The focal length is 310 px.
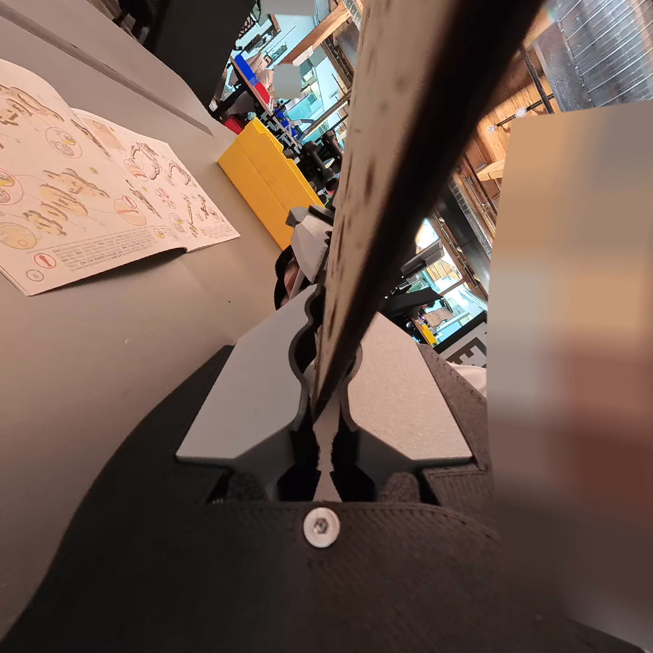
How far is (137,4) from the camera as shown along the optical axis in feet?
6.44

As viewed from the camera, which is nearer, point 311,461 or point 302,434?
point 302,434

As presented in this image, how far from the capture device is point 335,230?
107 mm

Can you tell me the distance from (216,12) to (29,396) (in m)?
1.18

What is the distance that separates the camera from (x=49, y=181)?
17.5 centimetres

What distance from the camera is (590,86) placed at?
6.394ft

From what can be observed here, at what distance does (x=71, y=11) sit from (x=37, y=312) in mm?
481

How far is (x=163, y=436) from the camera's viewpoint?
0.231 ft

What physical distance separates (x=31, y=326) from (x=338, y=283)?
0.15 metres

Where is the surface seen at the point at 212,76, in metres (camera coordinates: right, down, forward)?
(-0.383, -0.847, 1.004)

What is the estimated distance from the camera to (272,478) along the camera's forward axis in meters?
0.07

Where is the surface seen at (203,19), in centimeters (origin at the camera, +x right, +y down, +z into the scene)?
(-33.2, -83.7, 80.2)

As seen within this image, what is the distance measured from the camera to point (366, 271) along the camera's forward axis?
0.05 metres

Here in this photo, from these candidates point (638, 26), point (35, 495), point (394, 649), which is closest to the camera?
point (394, 649)

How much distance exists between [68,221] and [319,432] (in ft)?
0.82

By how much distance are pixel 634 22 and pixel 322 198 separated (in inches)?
85.58

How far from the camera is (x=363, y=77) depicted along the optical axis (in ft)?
0.22

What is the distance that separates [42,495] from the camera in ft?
0.36

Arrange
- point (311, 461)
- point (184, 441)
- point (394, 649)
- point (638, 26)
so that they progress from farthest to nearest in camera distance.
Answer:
point (638, 26)
point (311, 461)
point (184, 441)
point (394, 649)

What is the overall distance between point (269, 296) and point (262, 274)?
0.04 m

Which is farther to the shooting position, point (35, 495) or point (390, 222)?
point (35, 495)

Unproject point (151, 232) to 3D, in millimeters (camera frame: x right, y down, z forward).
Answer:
(-127, -69, 223)

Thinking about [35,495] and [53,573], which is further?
[35,495]
